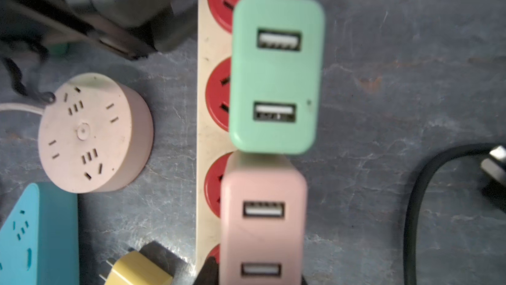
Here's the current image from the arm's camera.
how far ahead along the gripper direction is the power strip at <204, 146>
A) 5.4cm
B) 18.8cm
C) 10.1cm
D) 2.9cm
D) 2.9cm
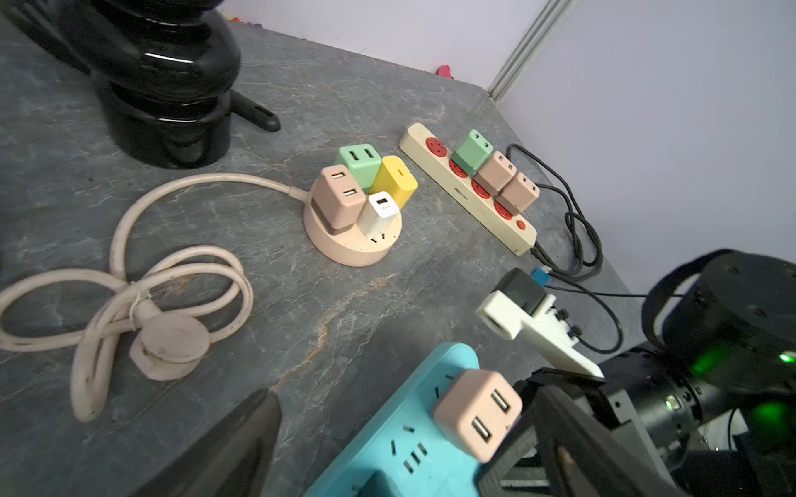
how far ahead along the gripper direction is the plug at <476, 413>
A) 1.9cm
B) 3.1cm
B) 3.1cm
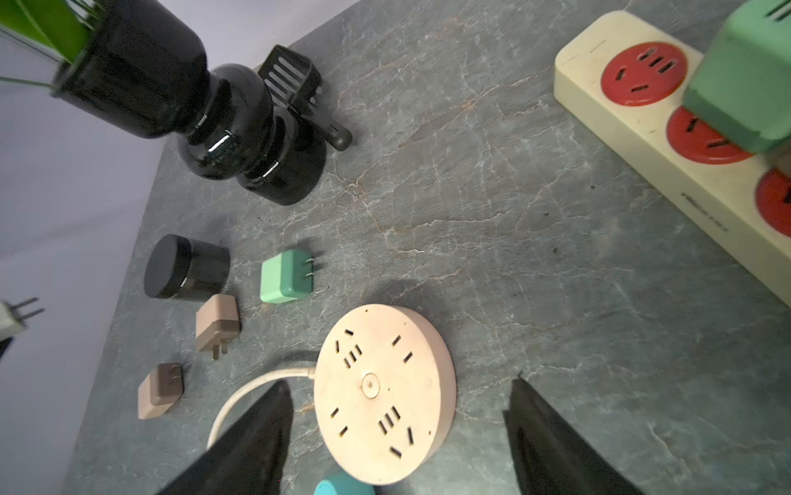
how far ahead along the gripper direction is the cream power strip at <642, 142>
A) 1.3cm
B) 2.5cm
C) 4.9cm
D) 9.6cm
D) 9.6cm
